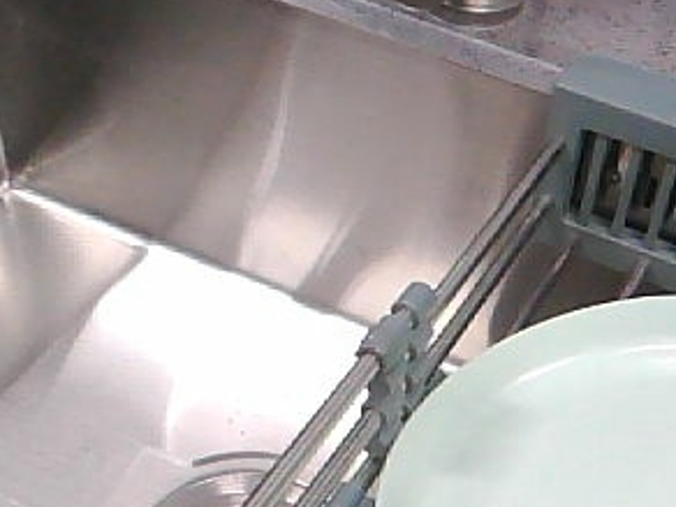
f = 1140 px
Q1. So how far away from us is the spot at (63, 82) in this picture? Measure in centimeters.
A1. Roughly 68.3 centimeters.

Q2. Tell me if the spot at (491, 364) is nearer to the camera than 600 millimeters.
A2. yes

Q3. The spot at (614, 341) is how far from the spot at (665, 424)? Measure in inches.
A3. Roughly 1.9 inches in a straight line.

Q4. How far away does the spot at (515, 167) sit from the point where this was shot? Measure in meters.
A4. 0.549 meters, roughly.

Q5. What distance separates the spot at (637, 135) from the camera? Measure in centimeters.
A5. 49.1 centimeters or so.

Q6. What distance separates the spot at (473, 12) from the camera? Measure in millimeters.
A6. I'd say 535 millimeters.

